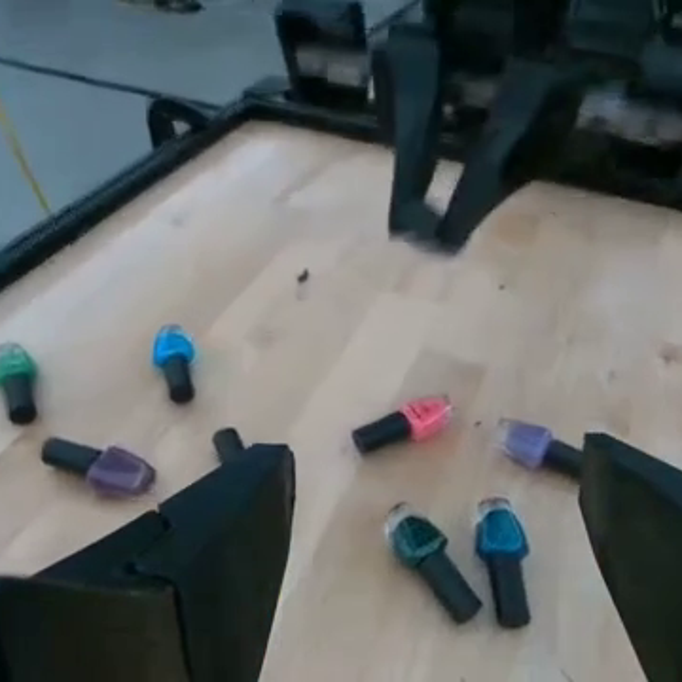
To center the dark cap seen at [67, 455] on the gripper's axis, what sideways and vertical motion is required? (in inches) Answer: left by 6.9 inches; down by 4.3 inches
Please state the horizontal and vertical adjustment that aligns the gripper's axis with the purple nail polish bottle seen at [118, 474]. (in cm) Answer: left by 14.5 centimetres; down by 11.4 centimetres
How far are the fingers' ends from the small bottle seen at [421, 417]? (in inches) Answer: 9.6 inches
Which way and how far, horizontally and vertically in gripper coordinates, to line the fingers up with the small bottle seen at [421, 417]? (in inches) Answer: right by 0.5 inches; down by 4.0 inches
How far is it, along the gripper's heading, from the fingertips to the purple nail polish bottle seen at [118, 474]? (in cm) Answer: 17.8 centimetres
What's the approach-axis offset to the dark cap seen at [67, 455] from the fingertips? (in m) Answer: 0.187 metres
